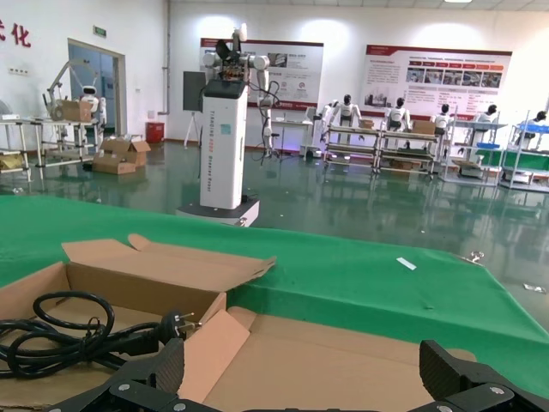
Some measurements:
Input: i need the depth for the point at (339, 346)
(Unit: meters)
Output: 0.43
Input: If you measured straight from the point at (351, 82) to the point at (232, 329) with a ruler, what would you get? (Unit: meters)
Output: 6.37
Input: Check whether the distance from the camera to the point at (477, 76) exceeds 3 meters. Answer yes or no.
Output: yes
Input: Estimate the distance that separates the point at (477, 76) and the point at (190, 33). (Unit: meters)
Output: 5.27
